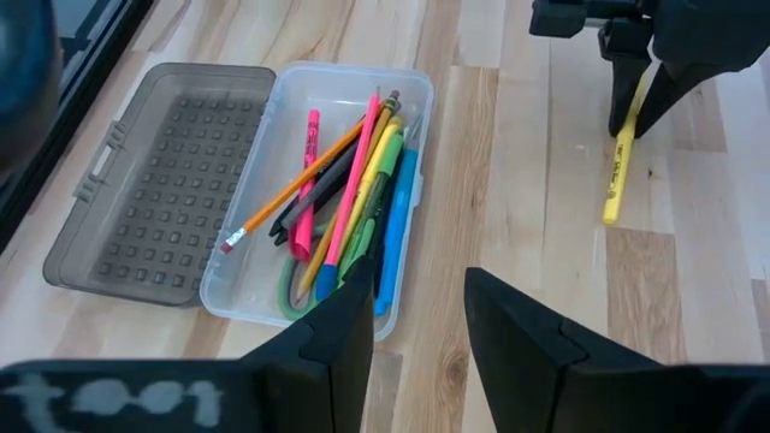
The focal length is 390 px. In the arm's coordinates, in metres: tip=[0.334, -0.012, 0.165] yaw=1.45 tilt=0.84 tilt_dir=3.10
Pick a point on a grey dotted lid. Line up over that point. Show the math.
Grey dotted lid: at (137, 236)
Where the gripper would land: (426, 368)
Error right in the picture ≈ -0.234 m
Error up in the picture ≈ 0.106 m
Picture right, in the arm's axes = (cos(yaw), sin(yaw)) = (cos(1.45), sin(1.45)) = (0.121, 0.993)
Picture up, in the arm's axes = (-sin(yaw), cos(yaw)) = (-0.993, 0.121)
Move = error right × picture right + error up × picture up = -0.234 × (0.121, 0.993) + 0.106 × (-0.993, 0.121) = (-0.134, -0.220) m
New position = tip + move = (0.334, -0.012) + (-0.134, -0.220) = (0.200, -0.232) m
Length of the move = √((-0.134)² + (-0.220)²) = 0.258 m
Lined up before the move (within 0.02 m)? 0.258 ≥ 0.02, so no
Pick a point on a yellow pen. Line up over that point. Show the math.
Yellow pen: at (627, 134)
Where the gripper would land: (426, 368)
Error right in the picture ≈ 0.164 m
Error up in the picture ≈ 0.166 m
Picture right, in the arm's axes = (cos(yaw), sin(yaw)) = (cos(1.45), sin(1.45)) = (0.121, 0.993)
Picture up, in the arm's axes = (-sin(yaw), cos(yaw)) = (-0.993, 0.121)
Move = error right × picture right + error up × picture up = 0.164 × (0.121, 0.993) + 0.166 × (-0.993, 0.121) = (-0.145, 0.183) m
New position = tip + move = (0.334, -0.012) + (-0.145, 0.183) = (0.189, 0.171) m
Length of the move = √((-0.145)² + 0.183²) = 0.233 m
Lined up before the move (within 0.02 m)? 0.233 ≥ 0.02, so no
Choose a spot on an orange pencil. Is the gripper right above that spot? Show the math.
Orange pencil: at (349, 137)
Where the gripper would land: (426, 368)
Error right in the picture ≈ -0.053 m
Error up in the picture ≈ 0.172 m
Picture right, in the arm's axes = (cos(yaw), sin(yaw)) = (cos(1.45), sin(1.45)) = (0.121, 0.993)
Picture up, in the arm's axes = (-sin(yaw), cos(yaw)) = (-0.993, 0.121)
Move = error right × picture right + error up × picture up = -0.053 × (0.121, 0.993) + 0.172 × (-0.993, 0.121) = (-0.177, -0.032) m
New position = tip + move = (0.334, -0.012) + (-0.177, -0.032) = (0.157, -0.044) m
Length of the move = √((-0.177)² + (-0.032)²) = 0.180 m
Lined up (within 0.02 m)? 0.180 ≥ 0.02, so no
